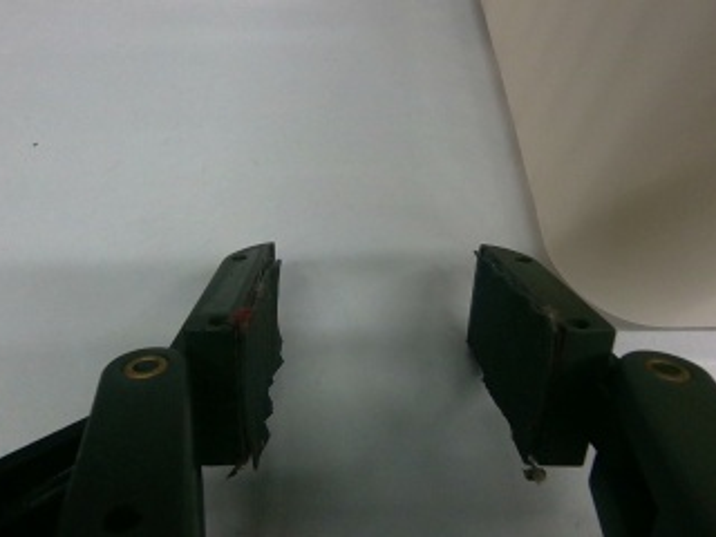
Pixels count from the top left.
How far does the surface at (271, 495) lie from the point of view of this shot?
8.5 cm.
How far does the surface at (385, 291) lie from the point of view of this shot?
10.8 cm.
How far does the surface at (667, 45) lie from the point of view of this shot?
8.0 cm.
